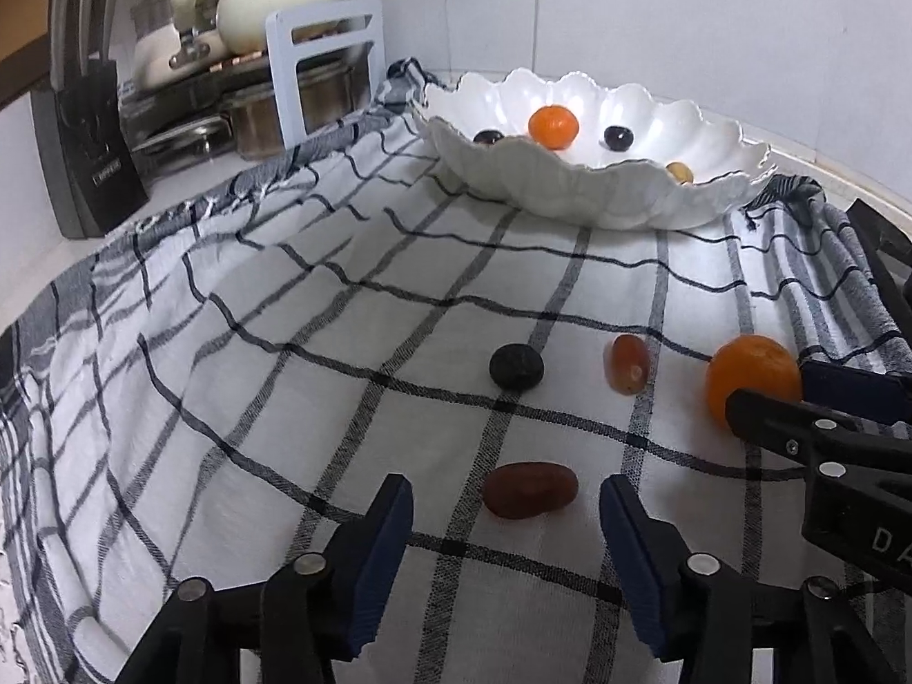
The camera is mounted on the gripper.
Operator: Measure the straight-line distance from the checked cloth seen at (x=290, y=334) to the brown-red oval fruit seen at (x=529, y=499).
Robot: around 145 mm
Operator: Measure the straight-line distance from the red oval fruit seen at (x=626, y=363) to the dark round fruit seen at (x=516, y=366).
Robot: around 48 mm
Operator: What's the real length of the brown-red oval fruit seen at (x=529, y=499), longest dimension?
Robot: around 33 mm
Operator: From where this photo was taken, how far away is the orange?
Robot: around 149 mm
Operator: In the real world, how wide is the red oval fruit seen at (x=626, y=363)?
Robot: around 21 mm
Operator: How wide is the dark round fruit seen at (x=516, y=366), for grasping purposes?
Robot: around 23 mm
Operator: need width of the brown-red oval fruit seen at (x=529, y=499)
Robot: around 19 mm
